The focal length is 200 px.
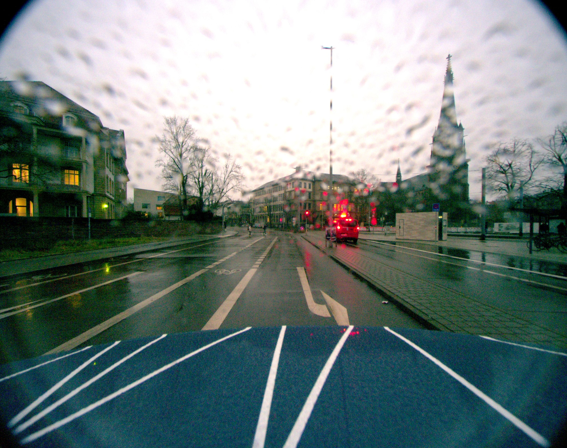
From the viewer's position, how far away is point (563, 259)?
9.86 meters

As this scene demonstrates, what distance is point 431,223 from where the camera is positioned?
1866 centimetres

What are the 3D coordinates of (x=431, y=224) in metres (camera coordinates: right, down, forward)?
(13.76, -0.11, 18.67)

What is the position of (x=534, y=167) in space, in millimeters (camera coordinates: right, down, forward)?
(51795, -12208, 41290)

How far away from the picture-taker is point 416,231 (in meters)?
19.7

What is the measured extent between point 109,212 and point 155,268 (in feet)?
122

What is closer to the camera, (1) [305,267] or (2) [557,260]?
(1) [305,267]

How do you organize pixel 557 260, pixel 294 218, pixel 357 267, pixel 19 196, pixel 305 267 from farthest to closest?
pixel 294 218, pixel 19 196, pixel 557 260, pixel 305 267, pixel 357 267

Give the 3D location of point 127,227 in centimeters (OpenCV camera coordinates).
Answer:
(-1887, 13, 2393)

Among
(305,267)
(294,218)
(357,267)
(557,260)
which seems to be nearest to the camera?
(357,267)

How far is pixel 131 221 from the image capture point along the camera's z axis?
24.2 m

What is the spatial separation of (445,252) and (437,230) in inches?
103

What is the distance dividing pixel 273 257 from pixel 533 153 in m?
66.2

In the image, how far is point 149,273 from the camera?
7370mm

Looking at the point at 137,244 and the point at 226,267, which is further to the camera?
the point at 137,244

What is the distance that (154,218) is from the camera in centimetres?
2720

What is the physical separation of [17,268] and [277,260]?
33.7ft

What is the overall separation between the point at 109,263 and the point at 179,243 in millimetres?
8731

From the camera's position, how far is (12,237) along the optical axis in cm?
1824

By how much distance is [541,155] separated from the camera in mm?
40337

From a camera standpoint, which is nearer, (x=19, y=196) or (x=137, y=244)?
(x=137, y=244)

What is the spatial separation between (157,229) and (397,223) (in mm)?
29471

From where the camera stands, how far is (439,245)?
51.1 feet
